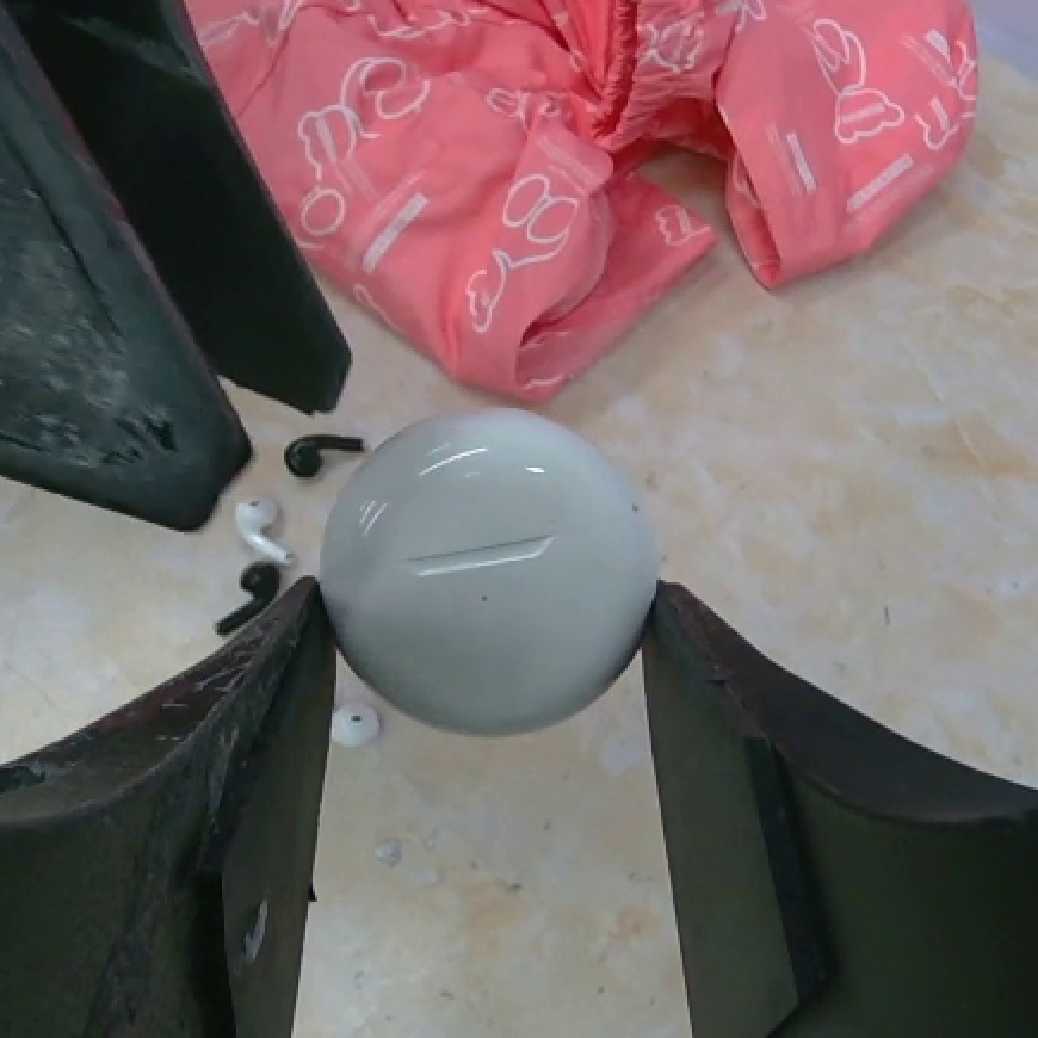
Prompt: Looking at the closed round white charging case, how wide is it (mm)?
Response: 47

